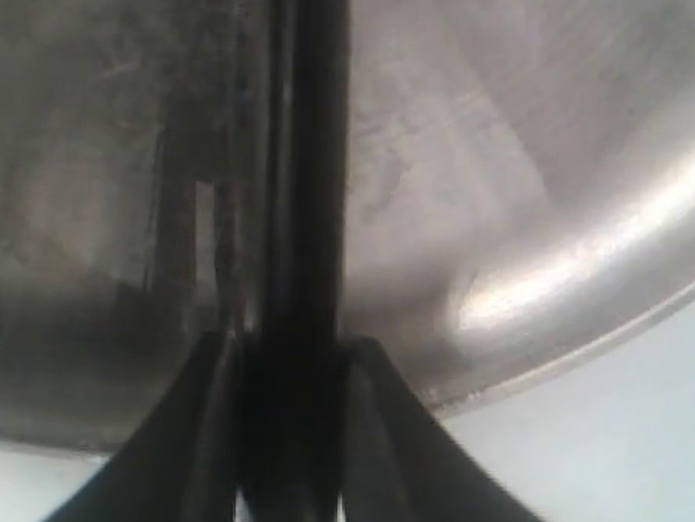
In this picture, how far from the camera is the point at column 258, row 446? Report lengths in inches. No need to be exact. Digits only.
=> 4
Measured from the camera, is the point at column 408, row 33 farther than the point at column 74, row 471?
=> no
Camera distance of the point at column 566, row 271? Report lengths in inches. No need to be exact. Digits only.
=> 6
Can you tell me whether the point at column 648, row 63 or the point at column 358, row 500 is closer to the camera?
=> point at column 358, row 500
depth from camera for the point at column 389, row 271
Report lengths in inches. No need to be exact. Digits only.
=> 6
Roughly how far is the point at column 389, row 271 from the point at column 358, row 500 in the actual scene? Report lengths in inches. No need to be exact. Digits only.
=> 2
